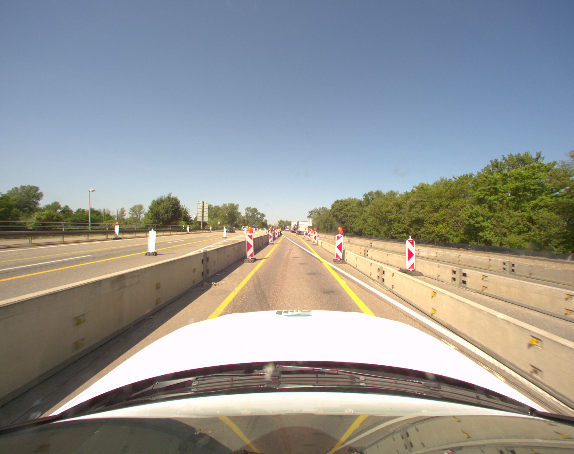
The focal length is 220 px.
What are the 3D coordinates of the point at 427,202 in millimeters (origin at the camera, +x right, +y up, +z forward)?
(18619, 3227, 28969)

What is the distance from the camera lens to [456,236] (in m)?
24.0

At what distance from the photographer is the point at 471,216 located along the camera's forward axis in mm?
20530

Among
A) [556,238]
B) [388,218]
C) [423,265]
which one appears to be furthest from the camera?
[388,218]

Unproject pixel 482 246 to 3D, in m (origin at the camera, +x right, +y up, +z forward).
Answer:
(17.39, -1.71, 19.37)

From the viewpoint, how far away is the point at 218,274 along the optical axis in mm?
7125

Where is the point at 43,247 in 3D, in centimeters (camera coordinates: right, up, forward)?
(-1388, -115, 1288)

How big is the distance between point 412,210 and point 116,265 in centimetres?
3265

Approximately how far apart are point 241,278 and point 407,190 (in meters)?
36.1

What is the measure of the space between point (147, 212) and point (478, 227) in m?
46.8

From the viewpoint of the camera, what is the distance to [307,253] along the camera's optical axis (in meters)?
12.5

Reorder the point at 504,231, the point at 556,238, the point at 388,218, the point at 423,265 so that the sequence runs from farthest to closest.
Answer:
the point at 388,218, the point at 504,231, the point at 556,238, the point at 423,265

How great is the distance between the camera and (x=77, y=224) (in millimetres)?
16499

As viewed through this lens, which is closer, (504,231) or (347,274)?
(347,274)

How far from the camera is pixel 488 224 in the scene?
20.3 metres

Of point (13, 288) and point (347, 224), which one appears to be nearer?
point (13, 288)

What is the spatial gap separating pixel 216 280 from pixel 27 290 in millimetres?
4098

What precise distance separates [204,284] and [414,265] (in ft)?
22.6

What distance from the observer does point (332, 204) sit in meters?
65.1

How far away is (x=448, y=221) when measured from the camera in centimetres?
2724

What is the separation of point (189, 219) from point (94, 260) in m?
47.4

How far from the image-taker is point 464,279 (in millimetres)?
5885

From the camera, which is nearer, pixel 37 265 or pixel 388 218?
pixel 37 265
